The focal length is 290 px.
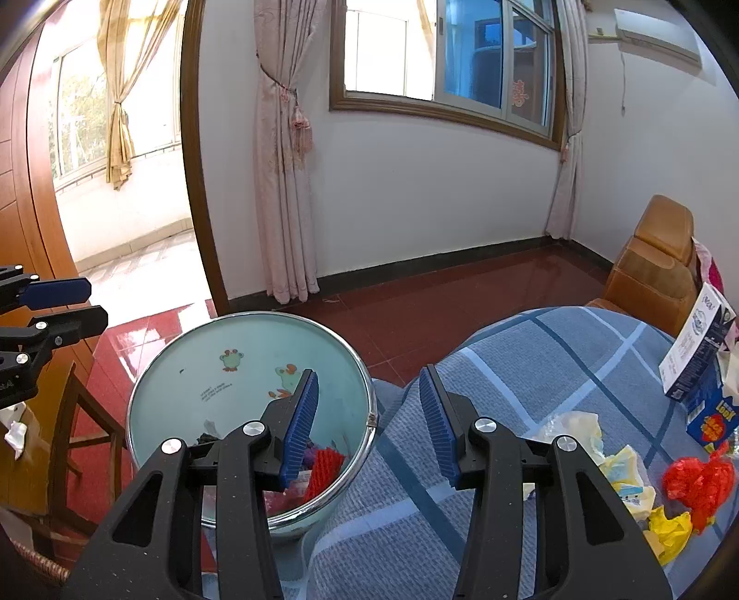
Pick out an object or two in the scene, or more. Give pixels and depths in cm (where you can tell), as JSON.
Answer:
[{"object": "red plastic bag", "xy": [700, 480]}, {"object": "blue plaid cloth", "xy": [531, 369], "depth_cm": 21.9}]

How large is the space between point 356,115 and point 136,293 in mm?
1699

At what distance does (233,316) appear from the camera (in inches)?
11.30

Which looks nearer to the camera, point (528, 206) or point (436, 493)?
point (436, 493)

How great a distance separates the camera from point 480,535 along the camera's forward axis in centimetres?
3.9

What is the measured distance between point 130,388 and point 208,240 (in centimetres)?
72.7

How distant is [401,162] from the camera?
47.15 inches

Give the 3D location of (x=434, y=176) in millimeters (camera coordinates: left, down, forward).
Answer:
(-348, -643, 1317)

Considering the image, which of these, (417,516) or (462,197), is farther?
(462,197)

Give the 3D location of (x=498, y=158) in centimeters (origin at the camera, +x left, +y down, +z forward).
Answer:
(-79.8, -87.3, 142.7)

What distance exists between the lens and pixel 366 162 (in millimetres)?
1129

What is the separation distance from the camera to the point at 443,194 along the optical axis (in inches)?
55.12

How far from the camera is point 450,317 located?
51.90 inches

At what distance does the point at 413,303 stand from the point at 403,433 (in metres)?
1.25

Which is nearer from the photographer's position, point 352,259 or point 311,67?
point 311,67

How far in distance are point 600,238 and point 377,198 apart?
1.96m

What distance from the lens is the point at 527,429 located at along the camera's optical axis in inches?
6.79

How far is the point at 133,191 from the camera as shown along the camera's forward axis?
6.081 feet
